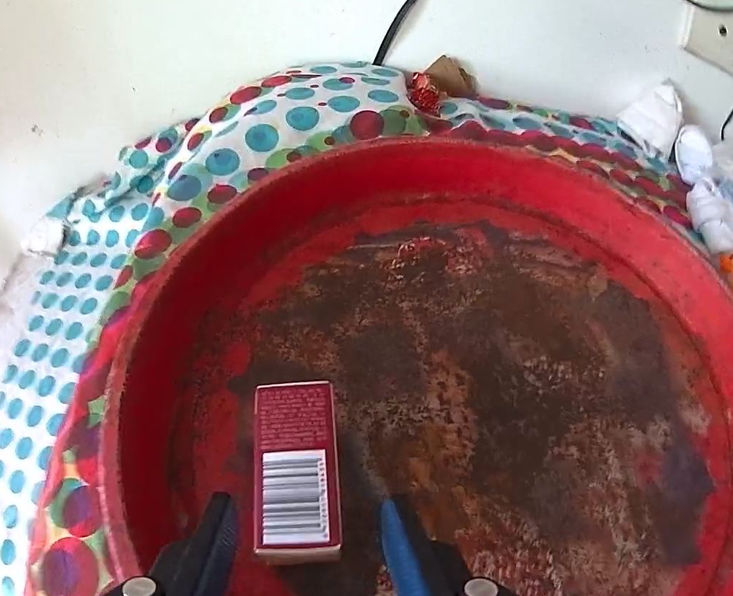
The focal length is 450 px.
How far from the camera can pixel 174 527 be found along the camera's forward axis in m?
0.147

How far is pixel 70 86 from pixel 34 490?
46.6 centimetres

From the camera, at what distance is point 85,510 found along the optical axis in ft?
0.498

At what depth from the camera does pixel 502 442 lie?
18.0cm

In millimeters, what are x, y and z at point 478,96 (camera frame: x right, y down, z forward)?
(117, -208, 409)

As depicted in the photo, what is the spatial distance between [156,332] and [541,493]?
182 mm

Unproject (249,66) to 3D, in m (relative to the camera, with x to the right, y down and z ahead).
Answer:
(-0.111, -0.251, 0.413)

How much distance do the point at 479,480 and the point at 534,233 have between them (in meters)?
0.165

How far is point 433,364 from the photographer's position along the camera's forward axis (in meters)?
0.206

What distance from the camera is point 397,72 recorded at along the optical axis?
15.41 inches

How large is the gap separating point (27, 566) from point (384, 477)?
0.574 feet

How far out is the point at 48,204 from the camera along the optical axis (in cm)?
56.3

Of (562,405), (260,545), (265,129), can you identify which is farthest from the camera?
(265,129)

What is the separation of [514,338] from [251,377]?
131mm

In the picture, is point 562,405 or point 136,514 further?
point 562,405

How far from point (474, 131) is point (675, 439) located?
267 mm

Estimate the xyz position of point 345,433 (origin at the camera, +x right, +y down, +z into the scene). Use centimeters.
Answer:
(-0.8, 5.7, 18.2)

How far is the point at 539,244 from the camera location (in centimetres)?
26.3

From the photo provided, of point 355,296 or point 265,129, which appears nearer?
point 355,296

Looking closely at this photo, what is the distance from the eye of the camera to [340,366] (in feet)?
0.668

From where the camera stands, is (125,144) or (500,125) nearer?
(500,125)

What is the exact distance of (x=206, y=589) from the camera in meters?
0.069

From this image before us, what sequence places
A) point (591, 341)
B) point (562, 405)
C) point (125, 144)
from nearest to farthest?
point (562, 405)
point (591, 341)
point (125, 144)
